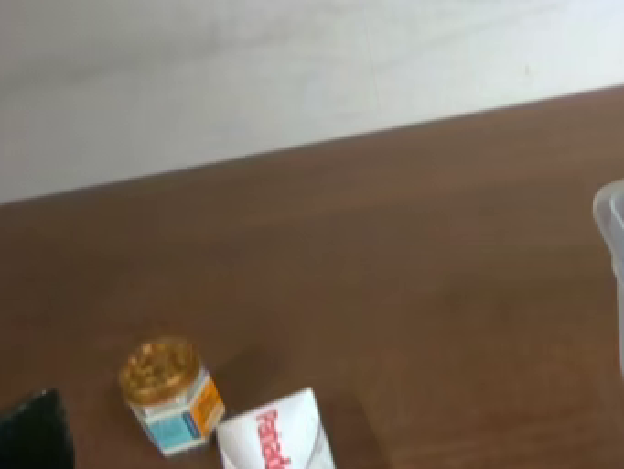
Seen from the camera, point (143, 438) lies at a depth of thirty-five centimetres.
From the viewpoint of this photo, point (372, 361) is thirty-five centimetres away.
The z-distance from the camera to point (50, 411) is nine centimetres.
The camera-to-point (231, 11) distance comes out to fifty-eight centimetres.
